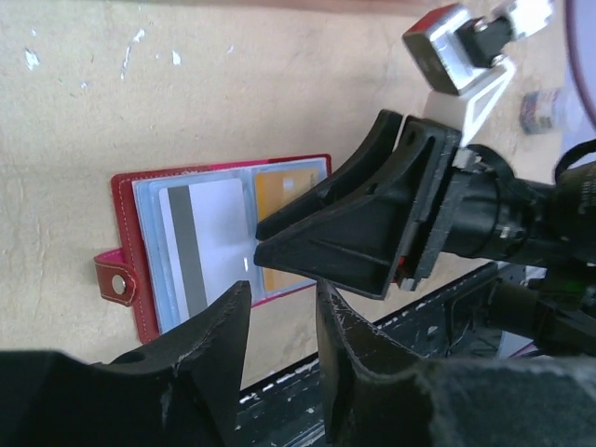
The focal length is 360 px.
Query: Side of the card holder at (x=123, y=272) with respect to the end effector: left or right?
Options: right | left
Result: left
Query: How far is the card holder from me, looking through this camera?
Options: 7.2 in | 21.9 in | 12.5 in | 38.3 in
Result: 7.2 in
